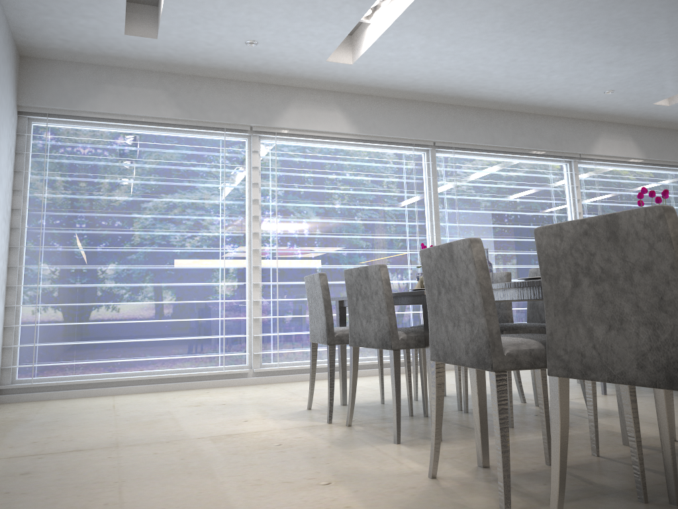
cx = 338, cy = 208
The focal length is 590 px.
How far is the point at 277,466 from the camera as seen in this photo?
2.15 metres

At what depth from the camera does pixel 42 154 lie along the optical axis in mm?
4477

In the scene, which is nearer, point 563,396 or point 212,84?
point 563,396

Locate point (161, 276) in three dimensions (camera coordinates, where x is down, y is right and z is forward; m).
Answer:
(0.54, -1.40, 4.64)

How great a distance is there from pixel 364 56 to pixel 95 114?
2138 millimetres

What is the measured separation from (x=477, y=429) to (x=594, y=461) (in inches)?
17.2

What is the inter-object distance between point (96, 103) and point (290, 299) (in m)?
2.17

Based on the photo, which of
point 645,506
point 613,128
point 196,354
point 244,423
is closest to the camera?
point 645,506

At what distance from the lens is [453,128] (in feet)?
18.6

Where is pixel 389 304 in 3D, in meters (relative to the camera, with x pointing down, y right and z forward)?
(0.43, 0.22, 2.60)

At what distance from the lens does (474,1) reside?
149 inches

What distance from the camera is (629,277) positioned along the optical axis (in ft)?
4.21

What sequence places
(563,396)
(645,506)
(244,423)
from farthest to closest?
1. (244,423)
2. (645,506)
3. (563,396)

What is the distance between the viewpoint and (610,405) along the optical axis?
127 inches

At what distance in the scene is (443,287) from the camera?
1.89m

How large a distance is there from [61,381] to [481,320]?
11.8 feet

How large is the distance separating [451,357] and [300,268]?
328cm

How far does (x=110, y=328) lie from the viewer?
444 centimetres

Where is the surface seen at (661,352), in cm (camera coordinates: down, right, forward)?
(30, 67, 122)

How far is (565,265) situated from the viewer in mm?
1438

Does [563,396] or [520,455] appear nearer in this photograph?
[563,396]

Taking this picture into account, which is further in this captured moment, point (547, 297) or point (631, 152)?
point (631, 152)

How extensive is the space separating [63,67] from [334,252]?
8.63ft
